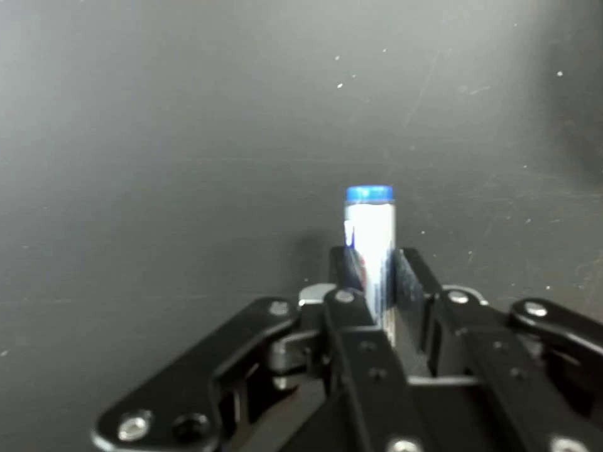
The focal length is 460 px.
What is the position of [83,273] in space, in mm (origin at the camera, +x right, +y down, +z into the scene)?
(-98, 21, 207)

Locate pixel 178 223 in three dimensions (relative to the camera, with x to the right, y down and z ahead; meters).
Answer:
(-0.057, -0.001, 0.214)

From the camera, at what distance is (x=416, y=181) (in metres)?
0.237

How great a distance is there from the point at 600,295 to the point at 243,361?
0.249 meters

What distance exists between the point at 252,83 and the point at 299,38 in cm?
3.1

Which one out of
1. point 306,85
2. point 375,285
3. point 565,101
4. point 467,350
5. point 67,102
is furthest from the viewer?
point 565,101

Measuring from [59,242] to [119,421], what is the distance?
0.478ft

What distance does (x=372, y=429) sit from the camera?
7.3 cm

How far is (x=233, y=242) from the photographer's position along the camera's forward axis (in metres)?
0.220

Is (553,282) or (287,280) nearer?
(287,280)

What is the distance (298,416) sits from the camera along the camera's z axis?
9.23 inches

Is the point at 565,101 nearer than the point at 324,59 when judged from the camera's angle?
No

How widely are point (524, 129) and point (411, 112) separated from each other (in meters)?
0.065

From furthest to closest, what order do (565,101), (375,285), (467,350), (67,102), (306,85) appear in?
(565,101), (306,85), (67,102), (375,285), (467,350)

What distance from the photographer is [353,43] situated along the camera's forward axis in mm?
224

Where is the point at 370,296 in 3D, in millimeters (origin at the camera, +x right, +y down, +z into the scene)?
(25, 25, 165)

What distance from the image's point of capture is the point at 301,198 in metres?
0.225

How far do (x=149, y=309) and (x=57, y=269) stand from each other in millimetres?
44

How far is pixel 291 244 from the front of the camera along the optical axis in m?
0.226

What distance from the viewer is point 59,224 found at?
20.3 cm

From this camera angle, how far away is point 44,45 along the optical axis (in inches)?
7.70

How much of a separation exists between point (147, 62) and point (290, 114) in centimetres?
6.8

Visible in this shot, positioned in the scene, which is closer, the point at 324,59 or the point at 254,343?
the point at 254,343
